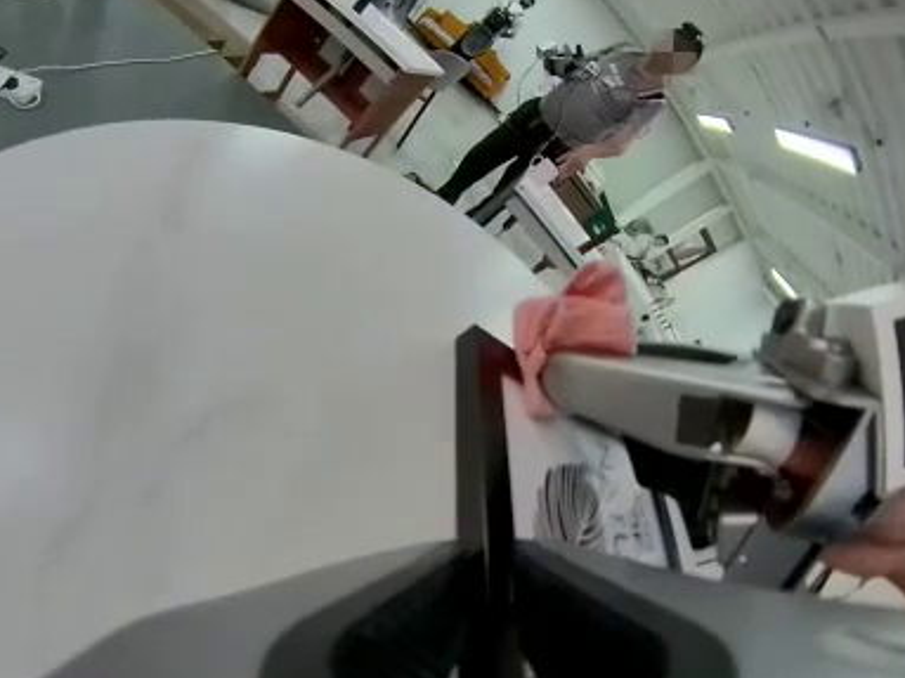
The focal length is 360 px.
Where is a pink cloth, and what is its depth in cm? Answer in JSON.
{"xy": [584, 317], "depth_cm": 14.9}
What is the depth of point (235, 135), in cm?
11.5
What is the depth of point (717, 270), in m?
5.811
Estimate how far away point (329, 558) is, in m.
0.085
